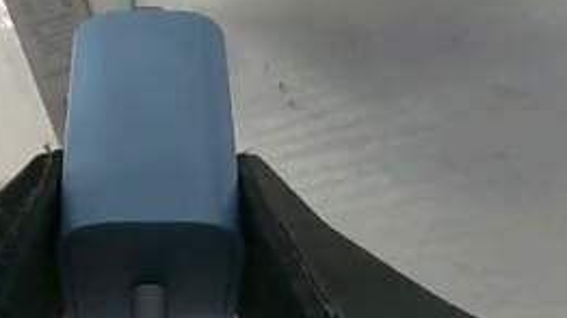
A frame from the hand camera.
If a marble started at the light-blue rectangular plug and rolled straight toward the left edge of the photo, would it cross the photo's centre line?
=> No.
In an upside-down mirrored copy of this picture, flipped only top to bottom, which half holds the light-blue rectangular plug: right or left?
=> Left.
